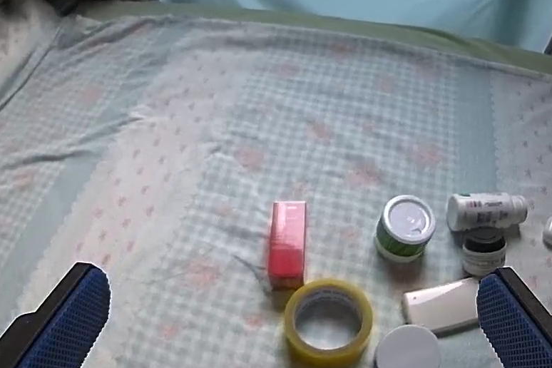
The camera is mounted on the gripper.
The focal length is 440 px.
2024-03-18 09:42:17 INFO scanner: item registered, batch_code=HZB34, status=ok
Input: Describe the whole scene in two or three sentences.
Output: Several small items, including a box, a roll of tape and a few containers, are grouped on a patterned cloth with checks and floral motifs. Most of them sit towards the lower right, while the left side of the cloth is mostly bare. Two dark blue gripper fingers reach in from the bottom corners.
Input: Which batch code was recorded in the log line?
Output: HZB34
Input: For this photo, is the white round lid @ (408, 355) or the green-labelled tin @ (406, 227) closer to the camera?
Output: the white round lid
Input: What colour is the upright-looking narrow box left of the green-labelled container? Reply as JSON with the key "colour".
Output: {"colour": "red"}
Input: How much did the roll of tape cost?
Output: The photo can't show what the tape cost, so I can't tell.
